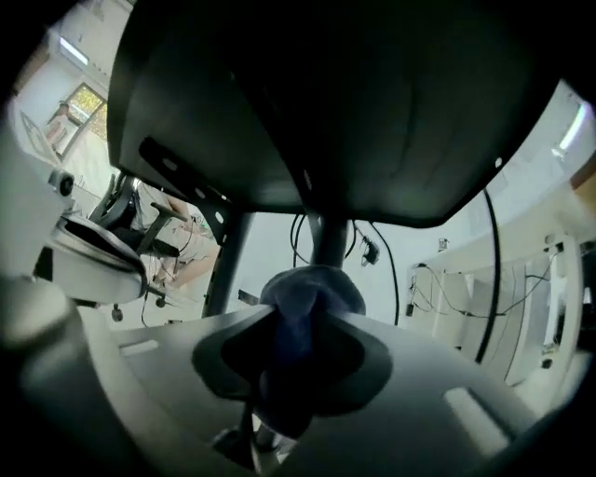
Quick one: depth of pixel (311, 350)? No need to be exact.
Approximately 80 mm

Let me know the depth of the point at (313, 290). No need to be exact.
Approximately 96 mm

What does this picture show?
It shows a fisheye view of a bright indoor room, with a big black panel overhead, a dark blue rounded object in the middle, and chairs and cables around them.

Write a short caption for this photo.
A fisheye view of a dark panel and a rounded dark blue object in a bright room with office chairs.

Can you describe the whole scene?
A wide, distorted view shows a large black panel across the top, with a rounded dark blue object below it over a pale surface with a dark-edged opening. Office chairs and a window are on the left, while pale frames and loose cables are on the right. The edges of the picture fade to black.

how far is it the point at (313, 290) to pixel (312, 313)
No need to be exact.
Approximately 16 mm

